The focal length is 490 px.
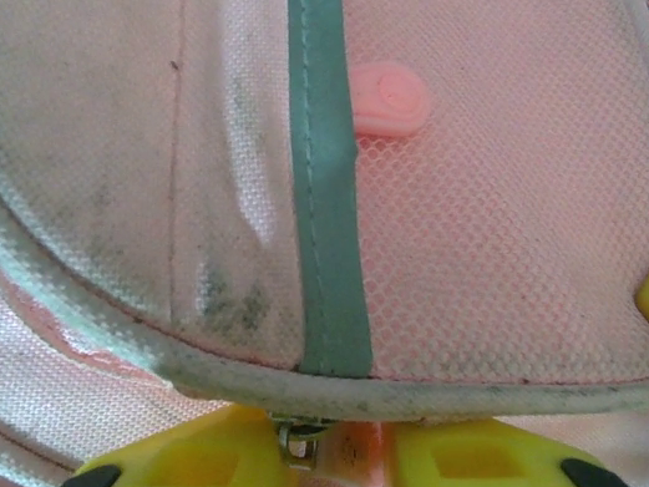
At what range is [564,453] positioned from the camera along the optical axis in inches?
2.57

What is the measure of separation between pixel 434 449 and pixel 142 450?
0.133 feet

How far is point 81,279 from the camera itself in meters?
0.065

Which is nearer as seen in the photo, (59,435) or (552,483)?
(552,483)

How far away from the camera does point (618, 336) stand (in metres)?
0.087

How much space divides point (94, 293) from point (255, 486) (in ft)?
0.105

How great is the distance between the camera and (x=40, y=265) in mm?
63

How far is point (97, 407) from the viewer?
0.315 feet

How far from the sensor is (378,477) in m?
0.081

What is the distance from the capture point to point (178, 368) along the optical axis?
6.4 centimetres

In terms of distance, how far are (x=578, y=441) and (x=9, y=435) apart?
127 millimetres

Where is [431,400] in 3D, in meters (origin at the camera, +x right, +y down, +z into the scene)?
(0.015, 0.022, 0.070)

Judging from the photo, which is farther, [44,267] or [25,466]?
[25,466]

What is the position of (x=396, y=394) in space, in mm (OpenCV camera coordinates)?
(10, 21, 69)

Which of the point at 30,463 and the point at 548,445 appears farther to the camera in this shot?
the point at 30,463

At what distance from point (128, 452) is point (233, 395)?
1.7 centimetres

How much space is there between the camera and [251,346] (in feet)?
0.227

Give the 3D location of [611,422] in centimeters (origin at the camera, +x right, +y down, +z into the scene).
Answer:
(7.3, 4.6, 12.4)

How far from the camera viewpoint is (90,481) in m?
0.061
